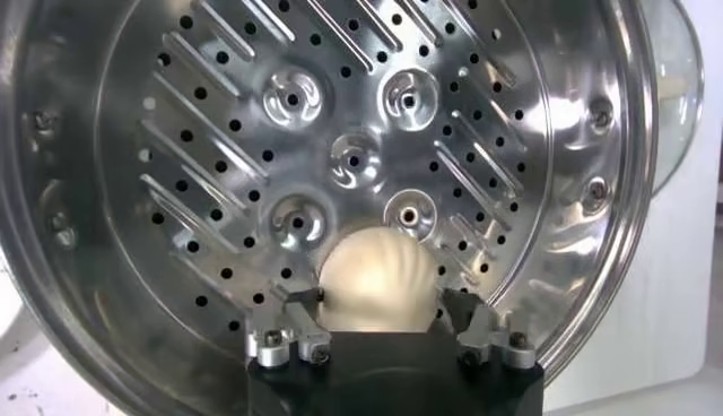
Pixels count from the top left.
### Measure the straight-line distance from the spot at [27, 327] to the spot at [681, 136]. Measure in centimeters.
Estimated: 73.9 centimetres.

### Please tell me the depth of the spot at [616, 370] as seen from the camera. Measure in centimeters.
The depth is 49.7 centimetres.

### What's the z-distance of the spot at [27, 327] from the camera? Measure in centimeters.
Estimated at 32.8 centimetres.

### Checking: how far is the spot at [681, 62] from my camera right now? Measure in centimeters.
Looks like 45.7 centimetres.

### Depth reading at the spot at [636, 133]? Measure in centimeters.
Somewhere near 20.6 centimetres.

